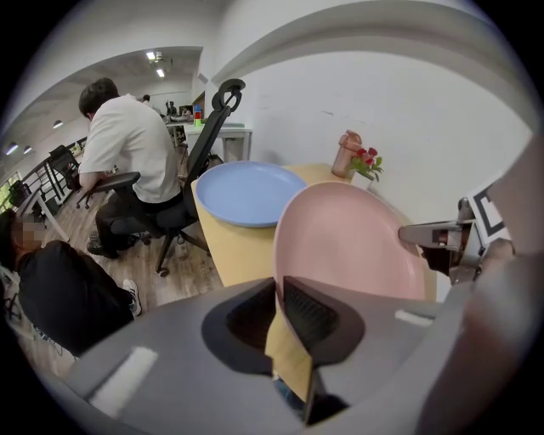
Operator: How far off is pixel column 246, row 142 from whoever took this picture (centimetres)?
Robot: 113.6 centimetres
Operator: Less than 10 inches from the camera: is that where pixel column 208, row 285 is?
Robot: no
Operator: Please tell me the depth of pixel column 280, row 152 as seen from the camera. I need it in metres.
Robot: 0.869 metres
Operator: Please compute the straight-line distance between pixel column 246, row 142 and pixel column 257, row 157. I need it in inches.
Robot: 7.9 inches
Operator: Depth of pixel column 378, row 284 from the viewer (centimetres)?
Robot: 14.6 centimetres
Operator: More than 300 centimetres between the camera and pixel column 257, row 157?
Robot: no
